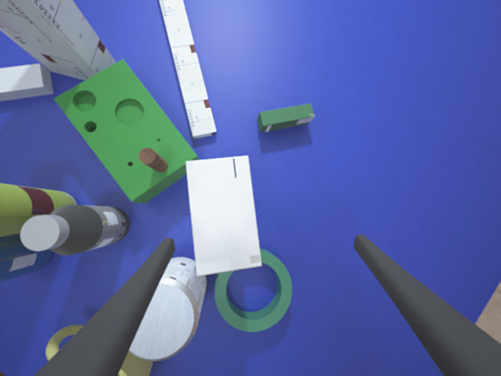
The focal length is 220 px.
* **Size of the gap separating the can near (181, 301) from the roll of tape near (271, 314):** 13 mm
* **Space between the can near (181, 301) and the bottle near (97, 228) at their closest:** 63 mm
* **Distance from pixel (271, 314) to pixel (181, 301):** 146 mm
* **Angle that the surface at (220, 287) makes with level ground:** 1°
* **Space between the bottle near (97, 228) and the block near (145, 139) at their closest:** 28 mm
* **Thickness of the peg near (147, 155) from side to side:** 17 mm
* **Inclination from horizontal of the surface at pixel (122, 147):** 0°
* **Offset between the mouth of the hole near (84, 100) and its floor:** 10 mm
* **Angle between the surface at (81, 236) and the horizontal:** 63°
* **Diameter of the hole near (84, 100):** 27 mm
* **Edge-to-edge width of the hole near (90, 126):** 14 mm
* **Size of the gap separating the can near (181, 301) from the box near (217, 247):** 29 mm
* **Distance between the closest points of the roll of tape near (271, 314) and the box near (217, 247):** 12 mm
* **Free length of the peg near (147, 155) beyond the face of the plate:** 52 mm
